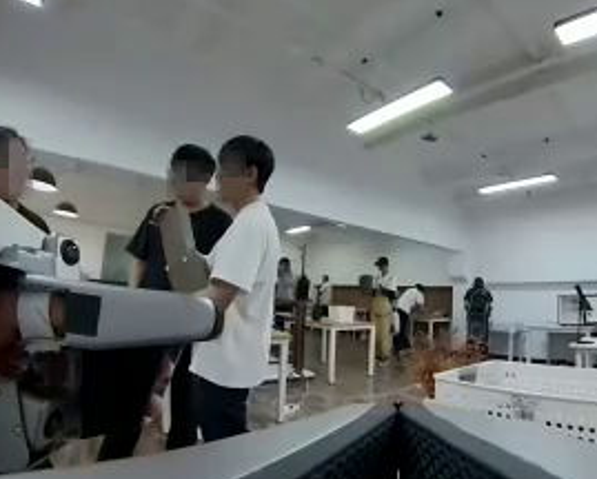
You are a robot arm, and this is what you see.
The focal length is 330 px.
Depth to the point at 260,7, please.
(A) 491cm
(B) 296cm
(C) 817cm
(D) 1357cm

B

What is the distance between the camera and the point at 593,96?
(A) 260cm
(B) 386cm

A

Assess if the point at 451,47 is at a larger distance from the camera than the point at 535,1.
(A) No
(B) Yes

B

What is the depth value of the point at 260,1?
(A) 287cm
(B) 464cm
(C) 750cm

A

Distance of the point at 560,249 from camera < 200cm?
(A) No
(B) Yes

A

